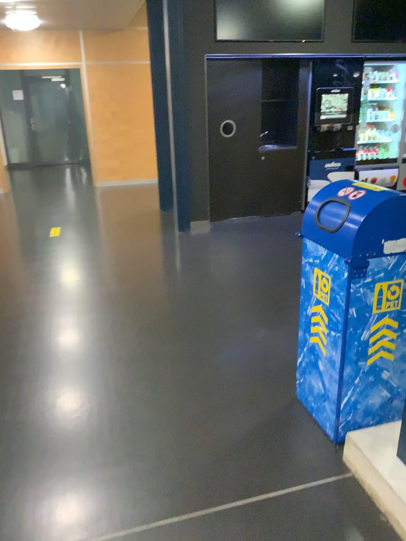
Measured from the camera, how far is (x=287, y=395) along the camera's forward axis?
91.5 inches

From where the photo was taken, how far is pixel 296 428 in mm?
2066

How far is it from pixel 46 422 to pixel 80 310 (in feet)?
4.02

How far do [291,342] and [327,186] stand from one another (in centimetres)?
119

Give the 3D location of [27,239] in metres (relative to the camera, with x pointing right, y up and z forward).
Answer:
(-1.91, 0.28, 4.95)

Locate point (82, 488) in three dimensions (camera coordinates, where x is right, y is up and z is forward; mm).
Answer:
(-470, -879, 1775)

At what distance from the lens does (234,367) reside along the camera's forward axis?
255 cm

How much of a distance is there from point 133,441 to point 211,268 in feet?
7.13

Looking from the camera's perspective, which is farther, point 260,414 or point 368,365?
point 260,414

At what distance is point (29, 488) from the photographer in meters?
1.78

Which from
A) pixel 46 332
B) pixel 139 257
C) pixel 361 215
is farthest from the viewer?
pixel 139 257

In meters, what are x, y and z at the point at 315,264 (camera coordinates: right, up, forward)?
(0.46, 0.00, 1.83)

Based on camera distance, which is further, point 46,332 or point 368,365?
point 46,332

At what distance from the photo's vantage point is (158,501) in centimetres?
171

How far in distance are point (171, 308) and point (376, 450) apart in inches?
72.5

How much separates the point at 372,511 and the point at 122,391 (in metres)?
1.29

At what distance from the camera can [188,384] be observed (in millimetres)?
2408

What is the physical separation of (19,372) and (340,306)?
1.82 m

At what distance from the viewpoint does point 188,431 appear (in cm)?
207

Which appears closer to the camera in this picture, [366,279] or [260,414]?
[366,279]

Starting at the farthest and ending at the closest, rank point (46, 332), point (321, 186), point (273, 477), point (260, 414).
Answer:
point (46, 332) → point (260, 414) → point (321, 186) → point (273, 477)

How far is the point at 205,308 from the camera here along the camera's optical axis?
327 centimetres

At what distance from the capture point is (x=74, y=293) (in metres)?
3.58
